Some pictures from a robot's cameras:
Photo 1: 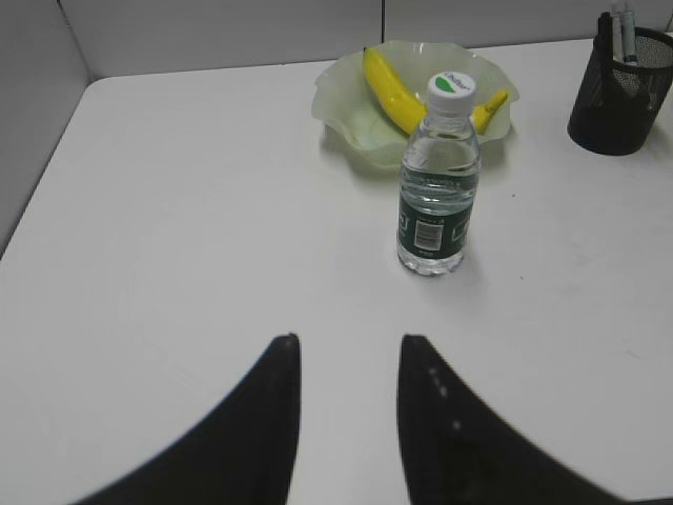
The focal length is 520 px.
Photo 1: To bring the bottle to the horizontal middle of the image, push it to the left.
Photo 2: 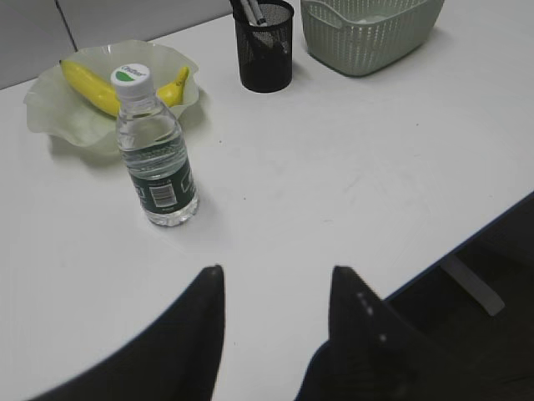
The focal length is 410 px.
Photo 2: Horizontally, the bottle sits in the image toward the left.
